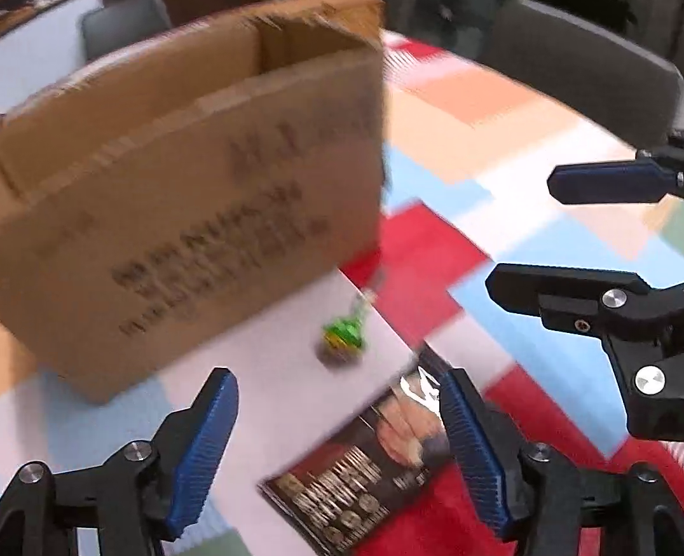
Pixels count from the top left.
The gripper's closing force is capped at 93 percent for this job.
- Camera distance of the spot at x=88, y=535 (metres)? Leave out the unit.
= 0.157
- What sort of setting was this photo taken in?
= It shows a table indoors with dark chairs around it.
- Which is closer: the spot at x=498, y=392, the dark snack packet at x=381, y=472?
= dark snack packet at x=381, y=472
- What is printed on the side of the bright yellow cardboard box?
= The box is brown, with dark blurry lettering
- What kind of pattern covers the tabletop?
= Multicoloured geometric patches
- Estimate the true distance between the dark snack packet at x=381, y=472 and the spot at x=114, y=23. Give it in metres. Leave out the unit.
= 1.750
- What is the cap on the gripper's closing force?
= The closing force is capped at 93 percent.
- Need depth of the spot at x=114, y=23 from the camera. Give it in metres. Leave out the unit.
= 1.131
